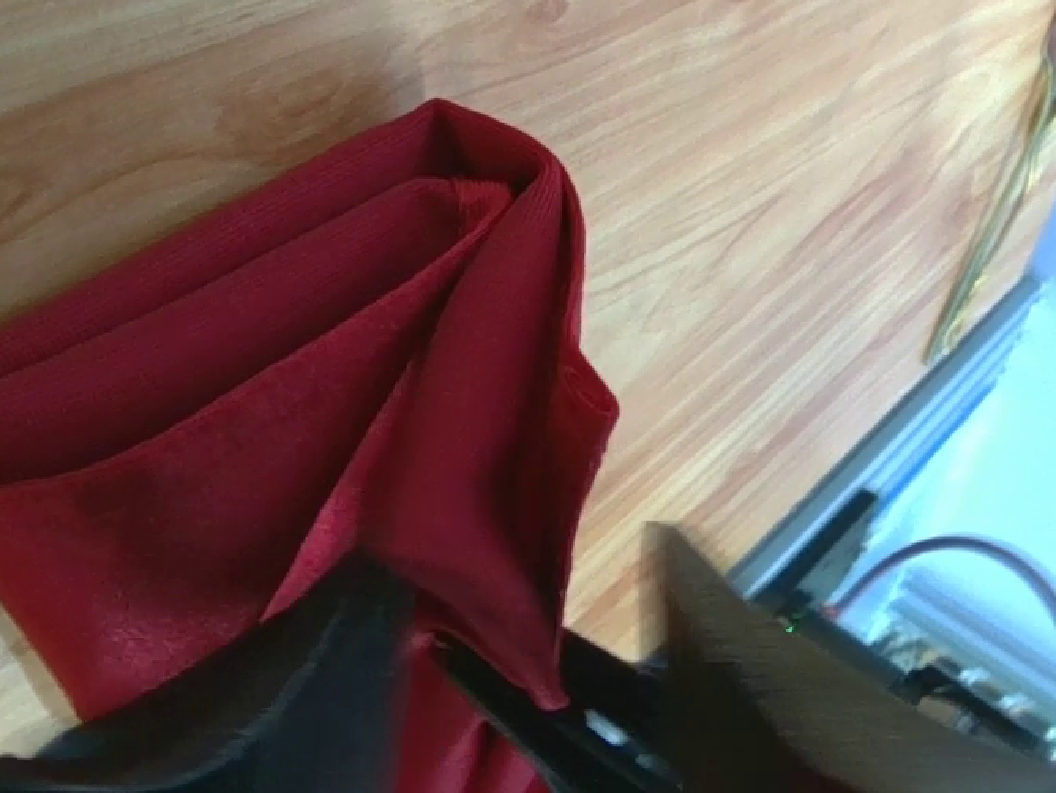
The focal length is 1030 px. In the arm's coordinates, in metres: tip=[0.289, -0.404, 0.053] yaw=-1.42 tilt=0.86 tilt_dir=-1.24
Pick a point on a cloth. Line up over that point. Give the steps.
Cloth: pixel (302, 394)
Spot straight below the gripper: (525, 545)
Gap right in the picture ≈ -0.018 m
Gap up in the picture ≈ 0.027 m
Picture right, in the arm's axes = (cos(yaw), sin(yaw)) = (cos(-1.42), sin(-1.42)) = (0.150, -0.989)
Picture up, in the arm's axes = (-sin(yaw), cos(yaw)) = (0.989, 0.150)
Move = gap right * picture right + gap up * picture up = -0.018 * (0.150, -0.989) + 0.027 * (0.989, 0.150) = (0.024, 0.022) m
New position = tip + move = (0.289, -0.404) + (0.024, 0.022) = (0.313, -0.382) m
Length of the move = sqrt(0.024^2 + 0.022^2) = 0.033 m
Lined up to begin with (within 0.02 m)? 0.033 >= 0.02, so no
